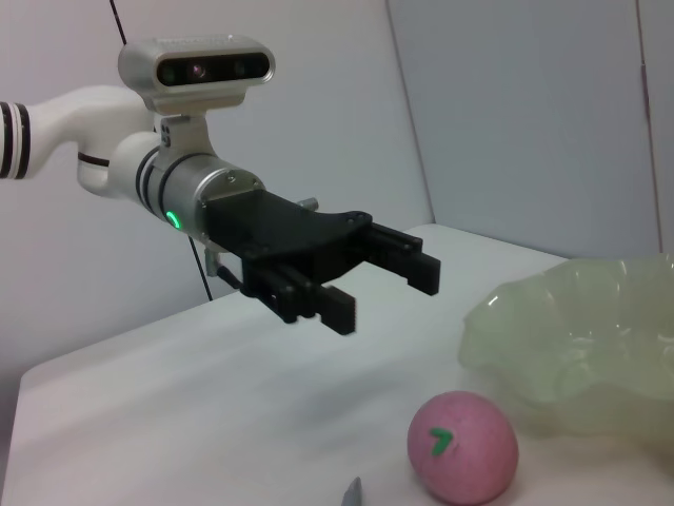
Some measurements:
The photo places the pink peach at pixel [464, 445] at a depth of 375 mm.
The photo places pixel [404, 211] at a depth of 969 mm.
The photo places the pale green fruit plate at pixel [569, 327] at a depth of 532 mm.
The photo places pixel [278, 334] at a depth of 713 mm.
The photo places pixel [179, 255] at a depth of 884 mm.
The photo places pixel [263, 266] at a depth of 344 mm.
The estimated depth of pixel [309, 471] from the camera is 460 mm.
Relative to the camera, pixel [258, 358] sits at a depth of 663 mm.
